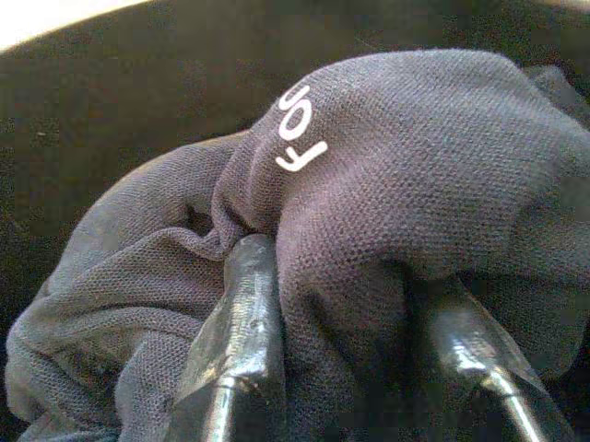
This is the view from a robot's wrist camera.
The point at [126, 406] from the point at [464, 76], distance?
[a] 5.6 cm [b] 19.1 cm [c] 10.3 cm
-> c
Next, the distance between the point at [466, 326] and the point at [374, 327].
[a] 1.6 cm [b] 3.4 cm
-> a
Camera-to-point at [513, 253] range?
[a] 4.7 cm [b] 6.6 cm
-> b
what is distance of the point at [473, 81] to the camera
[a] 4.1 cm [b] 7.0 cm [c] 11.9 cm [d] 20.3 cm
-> b
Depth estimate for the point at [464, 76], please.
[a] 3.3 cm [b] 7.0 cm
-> b
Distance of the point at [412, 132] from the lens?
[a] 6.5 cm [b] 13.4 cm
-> a
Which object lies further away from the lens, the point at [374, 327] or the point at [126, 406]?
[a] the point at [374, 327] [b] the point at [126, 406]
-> b
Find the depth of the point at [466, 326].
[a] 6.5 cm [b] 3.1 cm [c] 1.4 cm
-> a
